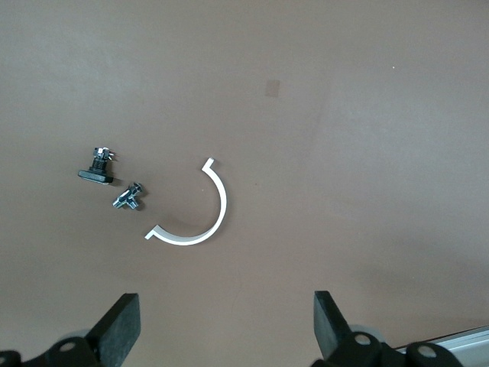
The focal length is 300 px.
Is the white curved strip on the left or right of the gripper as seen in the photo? Left.
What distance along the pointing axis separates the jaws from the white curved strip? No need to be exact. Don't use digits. Thirty-nine centimetres.
